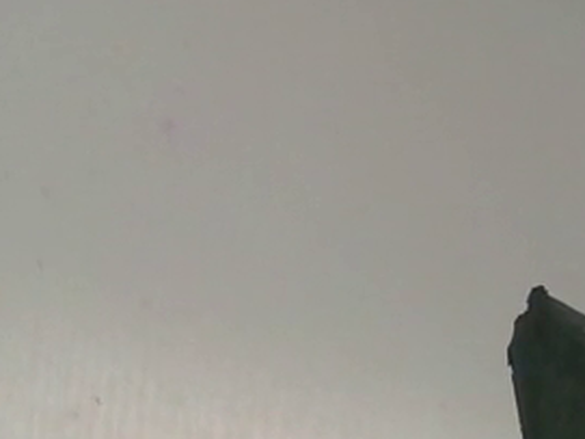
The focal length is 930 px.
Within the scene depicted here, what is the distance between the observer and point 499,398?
11.26 inches

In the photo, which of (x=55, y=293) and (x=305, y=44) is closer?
(x=305, y=44)

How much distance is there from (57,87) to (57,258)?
0.05 metres

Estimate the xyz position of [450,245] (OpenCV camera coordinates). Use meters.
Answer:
(0.046, 0.008, 0.279)

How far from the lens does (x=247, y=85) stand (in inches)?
10.85

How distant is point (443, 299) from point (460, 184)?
0.115 ft

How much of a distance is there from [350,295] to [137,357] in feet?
0.23

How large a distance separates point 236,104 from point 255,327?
0.07 meters

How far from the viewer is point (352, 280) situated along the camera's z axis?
28.4 centimetres

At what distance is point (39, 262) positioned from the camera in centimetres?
29.3

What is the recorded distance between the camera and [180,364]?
29.5 cm

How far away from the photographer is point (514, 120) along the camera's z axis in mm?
270

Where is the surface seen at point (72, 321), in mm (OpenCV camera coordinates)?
(-71, 32, 296)

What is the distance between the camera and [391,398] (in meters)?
0.29

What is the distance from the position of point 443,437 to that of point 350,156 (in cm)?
9.2

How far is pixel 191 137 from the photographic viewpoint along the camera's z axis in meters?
0.28

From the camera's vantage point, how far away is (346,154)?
277 mm

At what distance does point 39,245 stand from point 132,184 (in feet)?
0.12

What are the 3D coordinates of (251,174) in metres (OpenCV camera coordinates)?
(-0.013, -0.014, 0.281)
